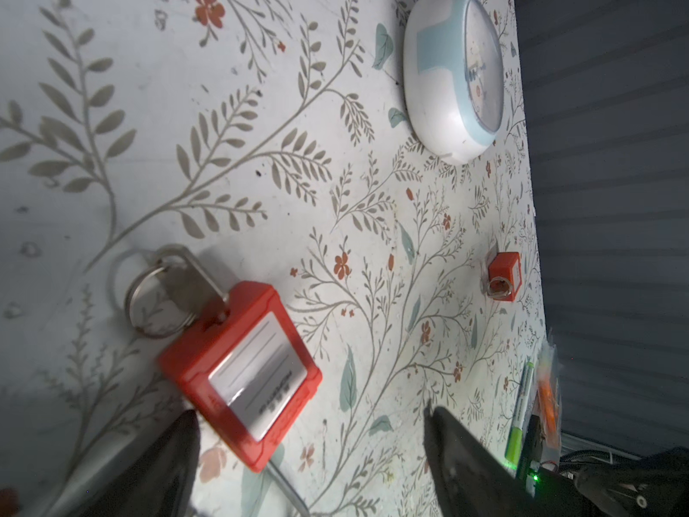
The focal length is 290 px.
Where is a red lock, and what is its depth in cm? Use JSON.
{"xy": [240, 365], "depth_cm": 9.1}
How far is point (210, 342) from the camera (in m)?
0.09
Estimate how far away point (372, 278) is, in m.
0.17
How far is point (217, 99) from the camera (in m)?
0.11
